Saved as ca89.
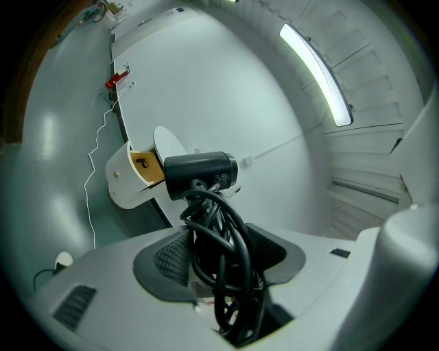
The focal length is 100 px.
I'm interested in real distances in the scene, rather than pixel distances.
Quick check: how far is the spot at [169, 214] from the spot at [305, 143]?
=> Somewhere around 1.98 m.
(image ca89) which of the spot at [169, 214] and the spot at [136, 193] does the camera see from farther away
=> That's the spot at [169, 214].
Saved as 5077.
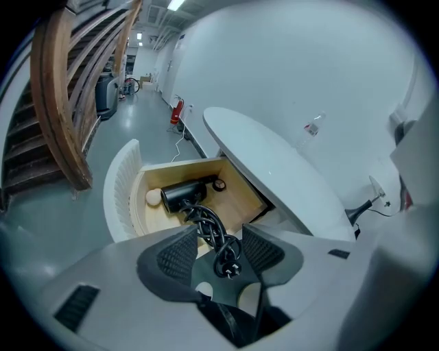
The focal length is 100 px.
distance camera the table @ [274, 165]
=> It's 0.19 m away.
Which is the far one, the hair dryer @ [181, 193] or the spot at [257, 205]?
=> The spot at [257, 205] is further.
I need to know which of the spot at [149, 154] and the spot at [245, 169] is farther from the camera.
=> The more distant is the spot at [149, 154].
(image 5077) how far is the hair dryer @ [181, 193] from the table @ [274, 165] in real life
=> Approximately 0.22 m.
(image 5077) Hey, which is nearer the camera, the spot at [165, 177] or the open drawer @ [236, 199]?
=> That would be the spot at [165, 177].
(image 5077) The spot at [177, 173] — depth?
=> It's 0.28 m away.
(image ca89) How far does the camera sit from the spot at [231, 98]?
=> I'd estimate 1.00 m.
